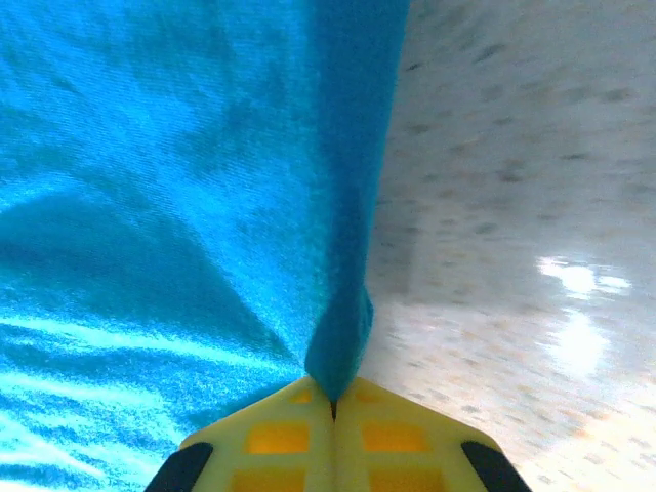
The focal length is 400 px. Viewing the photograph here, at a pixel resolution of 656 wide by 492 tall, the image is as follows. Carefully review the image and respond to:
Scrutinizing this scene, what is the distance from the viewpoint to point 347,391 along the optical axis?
82 mm

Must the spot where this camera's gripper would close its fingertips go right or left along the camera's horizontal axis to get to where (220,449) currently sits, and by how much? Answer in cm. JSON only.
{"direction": "left", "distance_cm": 1.8}

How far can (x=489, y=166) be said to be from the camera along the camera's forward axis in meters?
0.084

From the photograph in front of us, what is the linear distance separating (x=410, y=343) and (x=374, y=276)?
2.3 centimetres

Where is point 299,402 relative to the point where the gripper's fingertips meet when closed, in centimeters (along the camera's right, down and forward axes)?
(-0.7, -0.5, -1.6)

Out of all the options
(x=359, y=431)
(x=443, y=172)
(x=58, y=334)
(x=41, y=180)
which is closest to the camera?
(x=359, y=431)

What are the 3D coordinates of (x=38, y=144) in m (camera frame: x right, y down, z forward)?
(-0.076, -0.028, 0.104)

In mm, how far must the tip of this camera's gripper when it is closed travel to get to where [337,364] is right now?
8

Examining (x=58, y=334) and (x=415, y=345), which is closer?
(x=415, y=345)

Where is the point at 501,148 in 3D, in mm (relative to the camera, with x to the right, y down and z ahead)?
(35, -21, 81)

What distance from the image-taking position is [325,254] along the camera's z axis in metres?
0.100

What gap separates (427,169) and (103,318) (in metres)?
0.108

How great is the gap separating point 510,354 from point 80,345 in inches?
5.39

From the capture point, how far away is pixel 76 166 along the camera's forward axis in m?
0.105

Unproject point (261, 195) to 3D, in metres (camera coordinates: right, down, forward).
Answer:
(-0.016, -0.013, 0.097)

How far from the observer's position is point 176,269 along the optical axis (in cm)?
11.4

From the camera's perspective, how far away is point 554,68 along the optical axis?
7.3cm

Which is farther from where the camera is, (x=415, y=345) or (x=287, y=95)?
(x=415, y=345)

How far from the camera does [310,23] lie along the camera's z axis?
7.7 cm

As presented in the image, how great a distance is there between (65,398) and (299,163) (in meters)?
0.135

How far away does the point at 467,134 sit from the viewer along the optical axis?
0.269 feet

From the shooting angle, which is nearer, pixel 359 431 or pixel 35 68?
pixel 359 431

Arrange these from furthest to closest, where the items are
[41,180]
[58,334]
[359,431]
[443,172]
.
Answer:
[58,334] > [41,180] > [443,172] > [359,431]

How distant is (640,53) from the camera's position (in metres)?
0.068

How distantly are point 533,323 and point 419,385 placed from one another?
38 millimetres

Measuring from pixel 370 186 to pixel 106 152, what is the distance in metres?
0.068

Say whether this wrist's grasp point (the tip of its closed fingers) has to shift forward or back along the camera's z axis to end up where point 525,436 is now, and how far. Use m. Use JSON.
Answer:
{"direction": "forward", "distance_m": 0.023}
